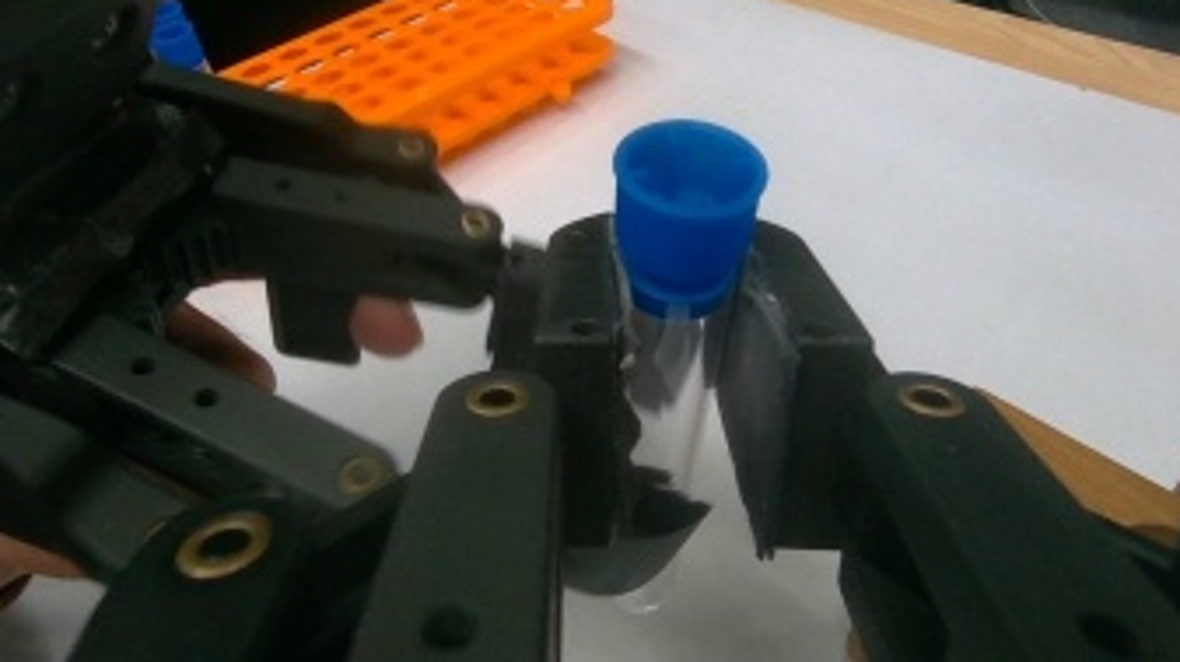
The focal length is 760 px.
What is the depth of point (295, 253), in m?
0.144
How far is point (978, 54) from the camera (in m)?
0.455
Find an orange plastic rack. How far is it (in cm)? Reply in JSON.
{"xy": [474, 47], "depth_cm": 40.6}
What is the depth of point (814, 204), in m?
0.345
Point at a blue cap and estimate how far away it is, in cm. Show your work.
Location: (691, 169)
Edge pixels: (689, 120), (689, 313)
Apparent size = 313 - 120 = 193 px
Actual size ≈ 2.0 cm
Distance = focal length × actual size / apparent size = 760 × 2.0 / 193 = 7.9 cm
